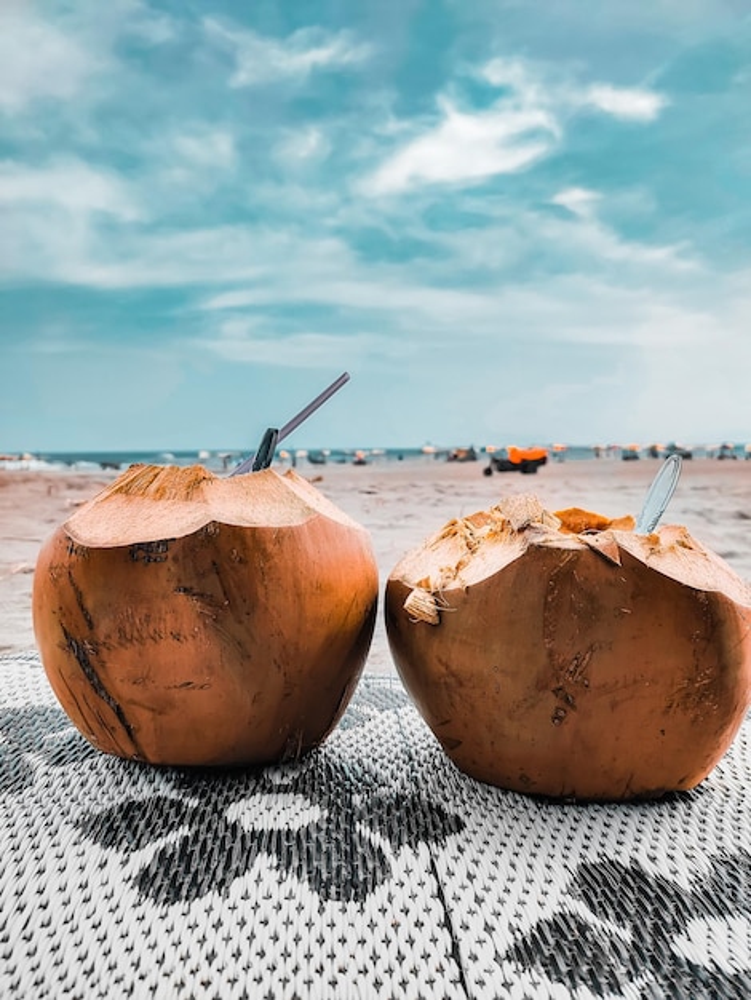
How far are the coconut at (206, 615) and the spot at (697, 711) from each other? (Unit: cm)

24.2 centimeters

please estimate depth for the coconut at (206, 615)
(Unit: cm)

48.0 centimeters

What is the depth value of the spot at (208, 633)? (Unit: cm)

48.3 centimeters

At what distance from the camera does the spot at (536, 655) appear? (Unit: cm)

47.7 centimeters

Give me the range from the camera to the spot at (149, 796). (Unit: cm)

51.1 centimeters

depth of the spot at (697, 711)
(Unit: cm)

48.6 centimeters

